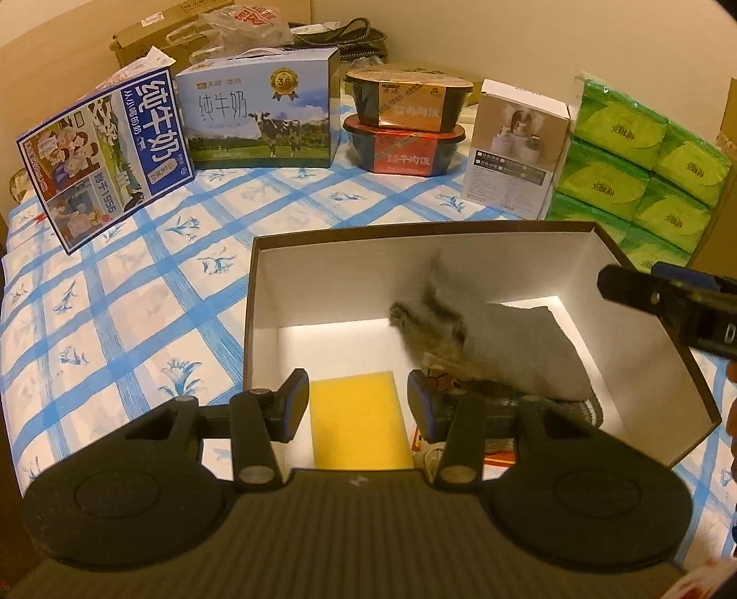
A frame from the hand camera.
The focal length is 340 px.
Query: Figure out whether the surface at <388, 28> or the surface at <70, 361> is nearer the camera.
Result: The surface at <70, 361> and the surface at <388, 28> differ in depth, and the closer of them is the surface at <70, 361>.
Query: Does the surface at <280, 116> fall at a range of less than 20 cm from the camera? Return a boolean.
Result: False
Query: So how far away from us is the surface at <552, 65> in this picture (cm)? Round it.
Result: Along the camera's viewing axis, the surface at <552, 65> is 73 cm out.
